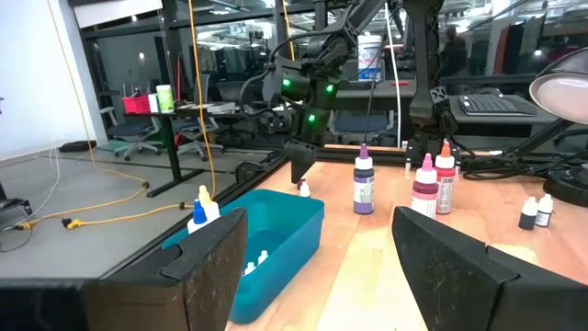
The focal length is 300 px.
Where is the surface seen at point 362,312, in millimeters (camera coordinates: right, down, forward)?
(70, 152, 313)

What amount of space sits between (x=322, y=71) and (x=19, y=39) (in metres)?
5.160

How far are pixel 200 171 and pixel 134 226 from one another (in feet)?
3.861

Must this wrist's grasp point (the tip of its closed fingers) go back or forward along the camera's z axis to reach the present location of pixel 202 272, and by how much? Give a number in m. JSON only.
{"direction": "back", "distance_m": 0.044}

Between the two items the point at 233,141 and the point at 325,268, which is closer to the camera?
the point at 325,268

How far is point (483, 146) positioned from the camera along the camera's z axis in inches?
33.67

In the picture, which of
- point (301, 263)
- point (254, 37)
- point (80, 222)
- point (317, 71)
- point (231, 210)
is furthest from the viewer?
point (254, 37)

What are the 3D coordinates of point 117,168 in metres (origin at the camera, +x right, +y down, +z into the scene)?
(-2.251, 0.000, 3.703)

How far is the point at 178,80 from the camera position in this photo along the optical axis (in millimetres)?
3927

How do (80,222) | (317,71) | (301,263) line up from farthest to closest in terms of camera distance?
1. (80,222)
2. (317,71)
3. (301,263)

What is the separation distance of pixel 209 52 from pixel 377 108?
11.135 ft

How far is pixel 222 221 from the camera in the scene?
89 mm

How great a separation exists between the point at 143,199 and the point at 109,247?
80.4 cm

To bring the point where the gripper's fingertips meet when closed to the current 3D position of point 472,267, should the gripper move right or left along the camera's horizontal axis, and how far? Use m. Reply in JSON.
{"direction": "right", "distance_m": 0.029}

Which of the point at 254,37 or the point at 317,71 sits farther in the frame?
the point at 254,37

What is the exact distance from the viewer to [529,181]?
61.0cm

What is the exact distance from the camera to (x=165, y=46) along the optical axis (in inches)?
155.44

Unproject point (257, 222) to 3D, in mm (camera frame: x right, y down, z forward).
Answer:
(-62, 86, 470)

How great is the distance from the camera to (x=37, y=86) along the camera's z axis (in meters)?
4.025

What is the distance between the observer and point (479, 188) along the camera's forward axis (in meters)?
0.590

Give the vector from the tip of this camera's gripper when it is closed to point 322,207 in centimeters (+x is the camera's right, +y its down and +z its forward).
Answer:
(2.5, 3.5, 30.5)

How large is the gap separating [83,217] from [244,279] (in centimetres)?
286.8

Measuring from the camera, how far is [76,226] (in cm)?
237.9

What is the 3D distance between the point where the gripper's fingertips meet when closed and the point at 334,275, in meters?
0.288

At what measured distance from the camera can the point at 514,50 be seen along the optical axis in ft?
9.758

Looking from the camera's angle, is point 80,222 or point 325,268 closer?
point 325,268

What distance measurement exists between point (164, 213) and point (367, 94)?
2.092 m
